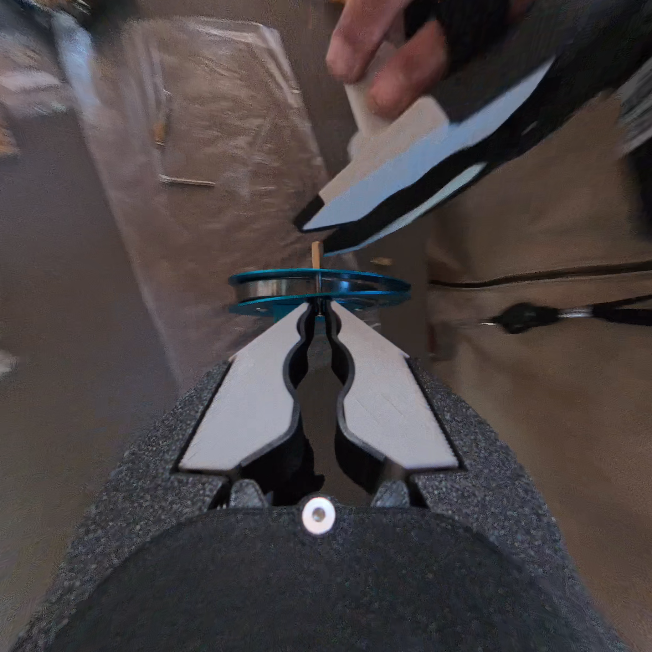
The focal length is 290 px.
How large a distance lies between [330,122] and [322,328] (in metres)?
0.192

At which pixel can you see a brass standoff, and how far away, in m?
(316,255), 0.150 m

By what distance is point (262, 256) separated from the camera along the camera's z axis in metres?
0.248

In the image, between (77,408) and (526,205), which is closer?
(77,408)

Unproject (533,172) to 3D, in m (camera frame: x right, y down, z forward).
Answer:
(0.178, -0.132, 0.250)

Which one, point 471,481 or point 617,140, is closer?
point 471,481

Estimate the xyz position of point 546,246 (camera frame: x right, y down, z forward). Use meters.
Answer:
(0.188, -0.068, 0.247)

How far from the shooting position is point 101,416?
0.211 meters

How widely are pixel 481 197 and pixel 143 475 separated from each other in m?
0.343

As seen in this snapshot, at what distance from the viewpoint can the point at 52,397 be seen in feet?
0.669

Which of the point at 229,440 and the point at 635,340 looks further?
the point at 635,340

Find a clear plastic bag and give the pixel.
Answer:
(218,135)

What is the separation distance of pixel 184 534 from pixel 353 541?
29 millimetres

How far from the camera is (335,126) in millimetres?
270

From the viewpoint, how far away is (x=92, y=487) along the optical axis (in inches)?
8.15

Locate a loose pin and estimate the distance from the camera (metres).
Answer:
[185, 180], 0.232 metres

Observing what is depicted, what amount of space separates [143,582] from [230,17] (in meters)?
0.372

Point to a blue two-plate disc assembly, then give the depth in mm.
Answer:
(277,276), 144 mm

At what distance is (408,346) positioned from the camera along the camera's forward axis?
279mm

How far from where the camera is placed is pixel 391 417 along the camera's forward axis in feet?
0.246

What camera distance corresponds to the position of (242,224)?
24.5 centimetres
